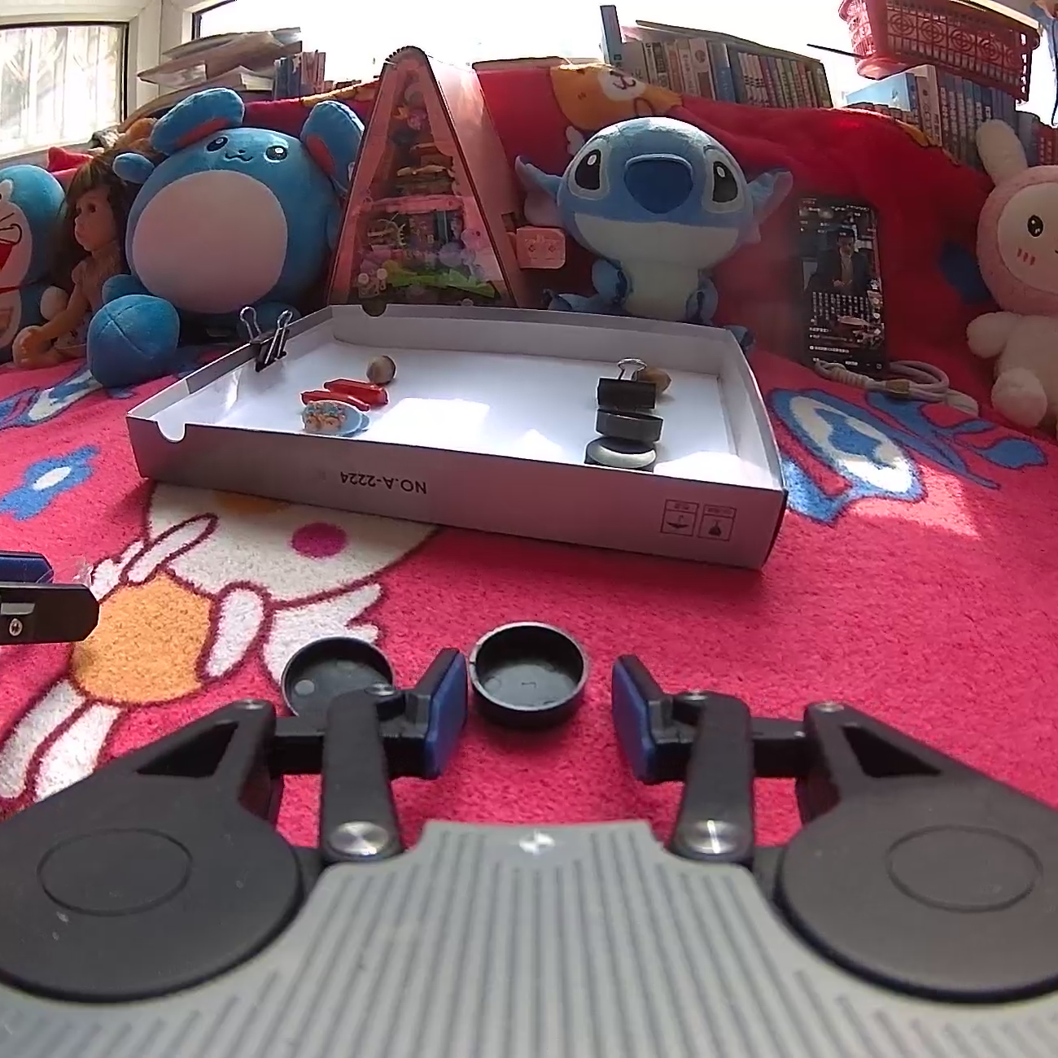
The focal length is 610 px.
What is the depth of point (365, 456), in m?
0.229
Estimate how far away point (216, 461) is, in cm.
24.8
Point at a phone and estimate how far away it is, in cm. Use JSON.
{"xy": [841, 303], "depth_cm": 44.5}
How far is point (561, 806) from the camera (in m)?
0.142
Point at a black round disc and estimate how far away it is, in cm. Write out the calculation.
Location: (526, 670)
Opposite edges: (528, 622), (528, 727)
Size in pixels = 727 − 622 = 105 px
Real size ≈ 2.9 cm
Depth = focal length × real size / size in pixels = 610 × 2.9 / 105 = 16.8 cm
